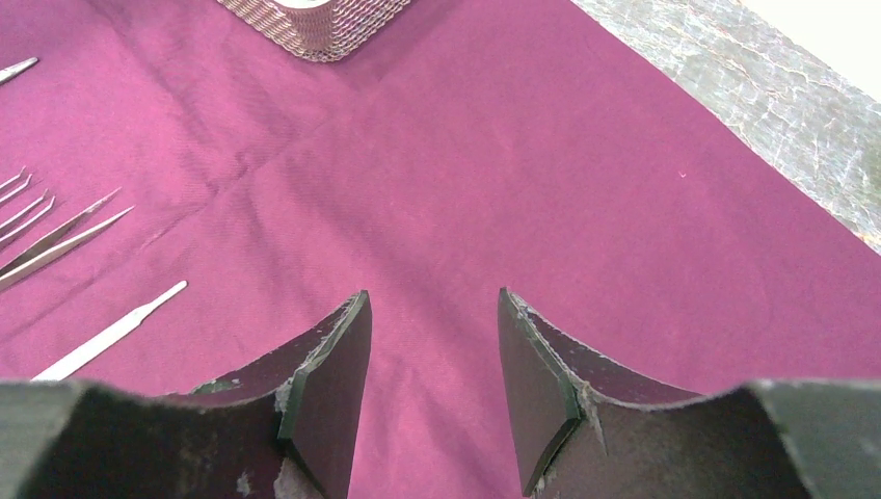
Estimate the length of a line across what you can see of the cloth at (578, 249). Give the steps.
Real size ≈ 53.5 cm
Endpoints: (78, 249), (868, 249)
Size in the image = 868 - 78 = 790 px
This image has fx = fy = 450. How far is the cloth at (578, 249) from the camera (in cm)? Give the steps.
Distance from the camera = focal length × real size / size in the image = 450 × 53.5 / 790 = 30.5 cm
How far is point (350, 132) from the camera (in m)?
0.319
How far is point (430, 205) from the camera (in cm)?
30.6
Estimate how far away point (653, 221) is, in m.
0.314
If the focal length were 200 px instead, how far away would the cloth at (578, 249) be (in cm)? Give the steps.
Distance from the camera = focal length × real size / size in the image = 200 × 53.5 / 790 = 13.5 cm
